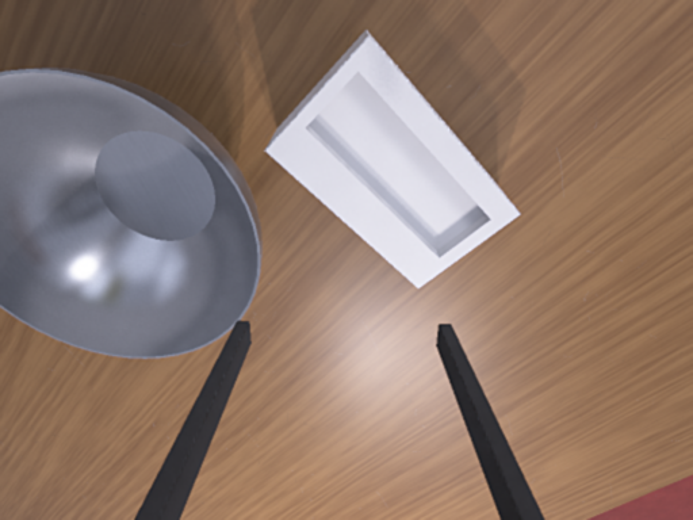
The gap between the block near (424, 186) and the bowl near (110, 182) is 1.4 centimeters.
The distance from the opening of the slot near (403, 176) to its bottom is 0.7 centimeters.
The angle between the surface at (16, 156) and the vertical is 36°.
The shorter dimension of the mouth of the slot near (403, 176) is 3.2 centimeters.
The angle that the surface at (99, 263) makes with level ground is 50°.
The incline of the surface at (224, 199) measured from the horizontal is 42°.
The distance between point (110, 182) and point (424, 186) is 17.0 centimeters.
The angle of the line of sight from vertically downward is 33°.
